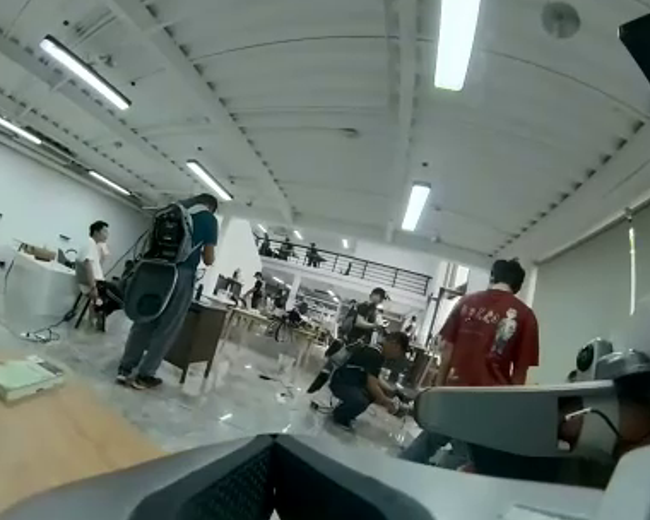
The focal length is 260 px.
the point at (305, 358) depth value (feet): 11.9
the point at (409, 231) z-depth (feet): 14.8
sensor-to-point at (255, 226) distance (feet): 15.4
estimated 3D distance, the point at (235, 153) to the point at (301, 373) (feet): 11.0
the point at (301, 373) vs the point at (348, 254) nearer: point at (301, 373)
front-most of the point at (235, 153), the point at (330, 82): point at (330, 82)
